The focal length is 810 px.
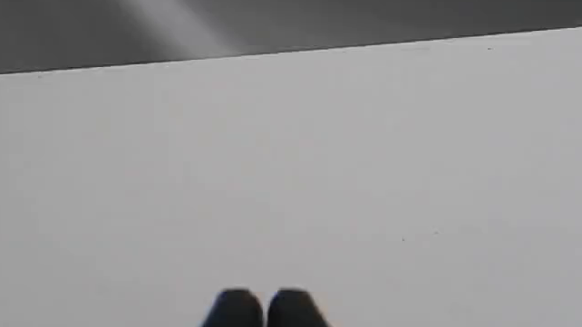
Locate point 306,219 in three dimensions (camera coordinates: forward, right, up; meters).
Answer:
(0.483, 0.009, -0.034)

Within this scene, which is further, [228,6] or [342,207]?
[228,6]

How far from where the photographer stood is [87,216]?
486mm

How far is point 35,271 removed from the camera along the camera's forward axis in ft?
1.440

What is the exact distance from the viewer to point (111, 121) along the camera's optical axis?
0.597 m

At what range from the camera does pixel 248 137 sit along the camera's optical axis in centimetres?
57.5

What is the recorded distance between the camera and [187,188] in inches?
20.21

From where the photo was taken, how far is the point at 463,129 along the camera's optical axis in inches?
23.04

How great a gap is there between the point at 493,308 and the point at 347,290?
0.074 m

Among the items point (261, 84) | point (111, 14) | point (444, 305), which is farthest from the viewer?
point (111, 14)

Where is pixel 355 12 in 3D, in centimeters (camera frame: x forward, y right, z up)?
(134.3, 10.6, 24.9)

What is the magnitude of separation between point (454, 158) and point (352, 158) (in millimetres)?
68

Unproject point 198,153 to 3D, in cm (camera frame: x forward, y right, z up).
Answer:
(55.3, -6.3, 0.7)

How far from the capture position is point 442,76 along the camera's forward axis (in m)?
0.666

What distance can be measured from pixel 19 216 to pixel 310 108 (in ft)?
0.769

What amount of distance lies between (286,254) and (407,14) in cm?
98.4

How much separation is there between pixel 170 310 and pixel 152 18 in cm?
89.0

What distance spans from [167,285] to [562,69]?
405 mm

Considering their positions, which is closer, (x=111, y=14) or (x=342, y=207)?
(x=342, y=207)

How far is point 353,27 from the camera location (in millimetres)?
1357

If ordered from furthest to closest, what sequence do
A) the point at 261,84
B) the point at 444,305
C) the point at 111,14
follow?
the point at 111,14 > the point at 261,84 > the point at 444,305

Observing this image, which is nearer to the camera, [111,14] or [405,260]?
[405,260]

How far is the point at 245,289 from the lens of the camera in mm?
420
